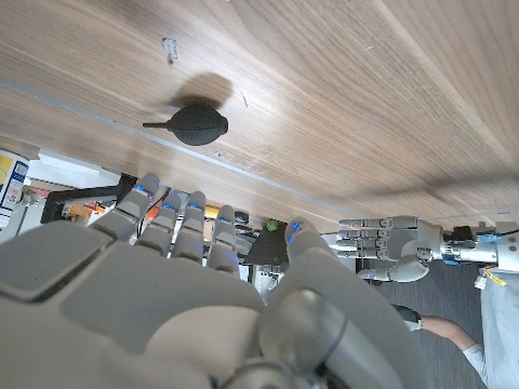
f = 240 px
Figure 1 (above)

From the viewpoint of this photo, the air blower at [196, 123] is 31.4cm away.
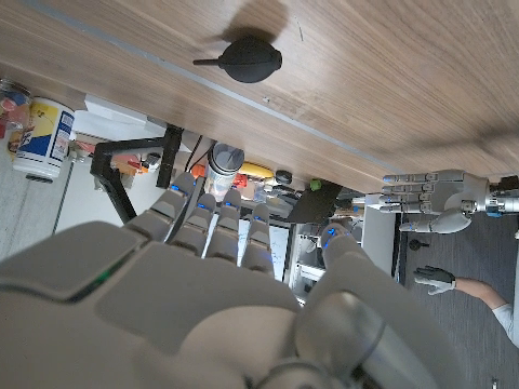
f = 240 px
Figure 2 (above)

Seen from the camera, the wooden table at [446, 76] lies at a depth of 32.9cm.
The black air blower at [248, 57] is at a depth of 31.7cm.
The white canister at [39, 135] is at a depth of 74.3cm.
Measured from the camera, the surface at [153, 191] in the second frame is 222.9cm away.
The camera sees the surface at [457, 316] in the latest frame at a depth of 168.8cm.
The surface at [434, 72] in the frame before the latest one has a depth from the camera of 26.6cm.
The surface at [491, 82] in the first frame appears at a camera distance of 27.3cm.
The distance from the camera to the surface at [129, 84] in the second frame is 51.1cm.
